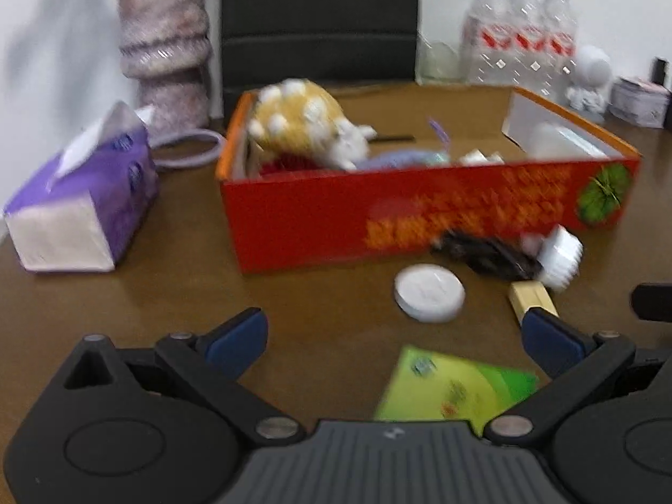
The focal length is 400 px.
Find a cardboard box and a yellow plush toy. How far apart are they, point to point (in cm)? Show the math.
Cardboard box: at (289, 218), depth ≈ 23.6 cm
Yellow plush toy: at (298, 117), depth ≈ 28.4 cm
Offset across the image ≈ 7.4 cm
Depth offset = 28.4 − 23.6 = 4.8 cm
Straight-line distance = √(offset across the image² + depth offset²) = √(7.4² + 4.8²) = 8.8 cm
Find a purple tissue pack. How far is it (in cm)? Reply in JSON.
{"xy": [75, 216], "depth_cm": 21.2}
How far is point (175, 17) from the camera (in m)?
0.40
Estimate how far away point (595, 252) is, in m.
0.29
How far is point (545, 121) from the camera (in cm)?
42.6
